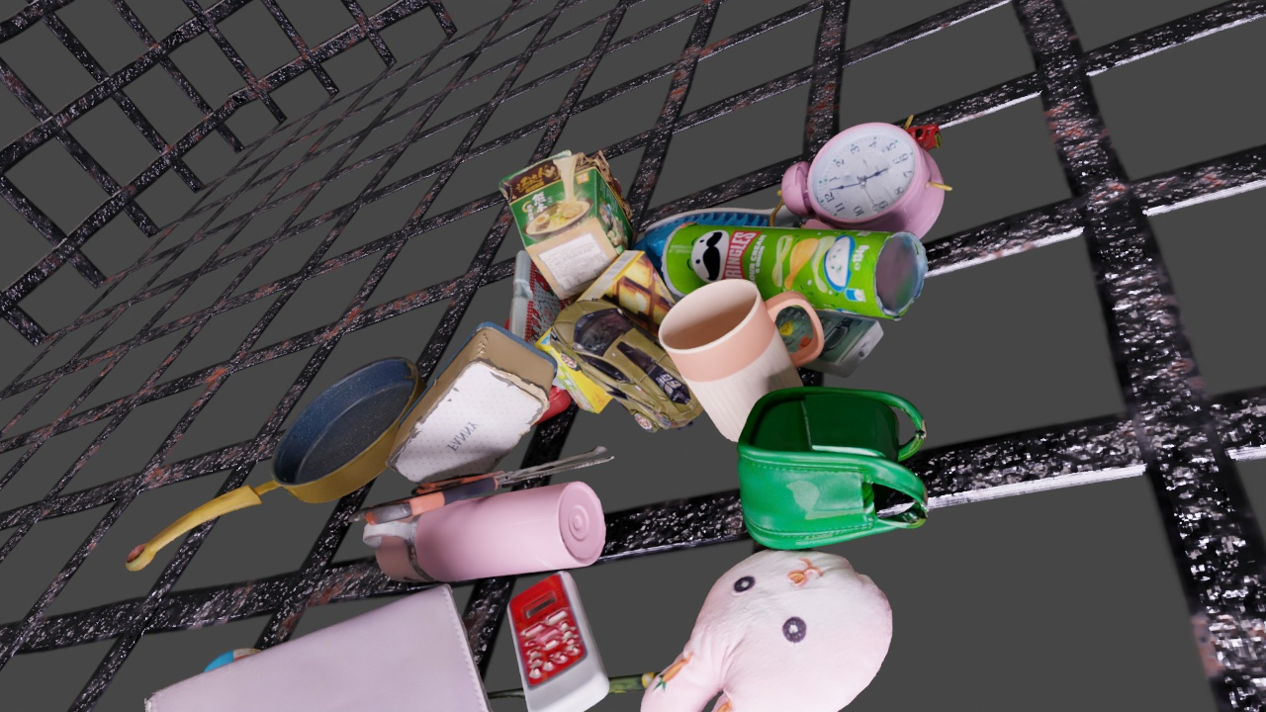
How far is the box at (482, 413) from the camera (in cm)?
82.1
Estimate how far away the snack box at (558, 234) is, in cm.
92.3
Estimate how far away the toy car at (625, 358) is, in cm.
79.0
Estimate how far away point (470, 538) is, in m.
0.700
